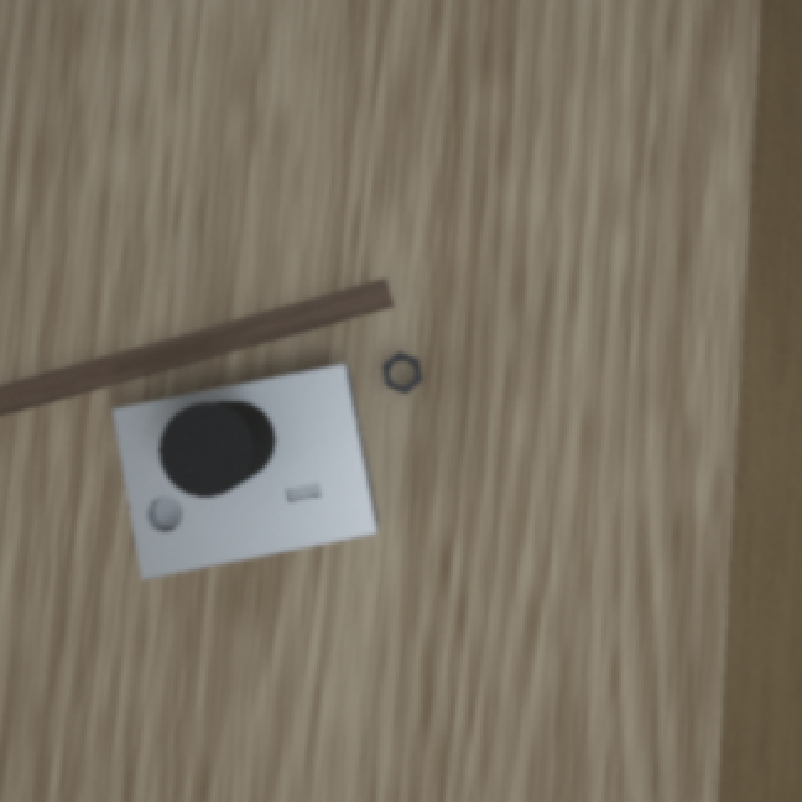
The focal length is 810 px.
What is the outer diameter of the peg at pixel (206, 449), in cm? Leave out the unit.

3.2

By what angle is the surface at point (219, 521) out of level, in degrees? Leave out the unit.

0

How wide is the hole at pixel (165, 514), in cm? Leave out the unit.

1.4

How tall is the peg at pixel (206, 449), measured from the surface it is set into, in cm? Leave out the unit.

4.9

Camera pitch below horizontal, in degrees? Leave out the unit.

89

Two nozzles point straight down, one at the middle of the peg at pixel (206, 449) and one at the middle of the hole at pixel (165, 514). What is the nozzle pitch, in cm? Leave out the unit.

4.0

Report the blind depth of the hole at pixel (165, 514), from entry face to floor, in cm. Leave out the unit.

1.0

